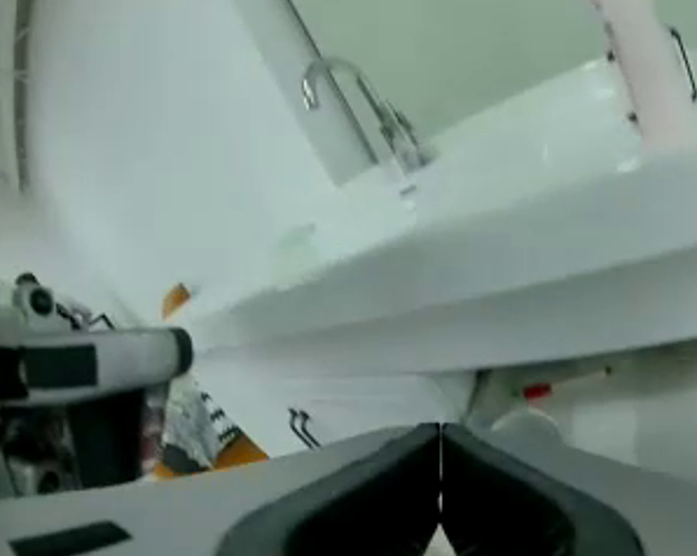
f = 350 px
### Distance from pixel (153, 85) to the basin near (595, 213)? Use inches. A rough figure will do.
56

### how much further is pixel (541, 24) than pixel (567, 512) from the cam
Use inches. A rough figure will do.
19

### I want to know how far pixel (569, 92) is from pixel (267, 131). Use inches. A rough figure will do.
29

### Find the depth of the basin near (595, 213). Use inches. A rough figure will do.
5

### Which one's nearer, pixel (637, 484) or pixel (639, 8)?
pixel (637, 484)

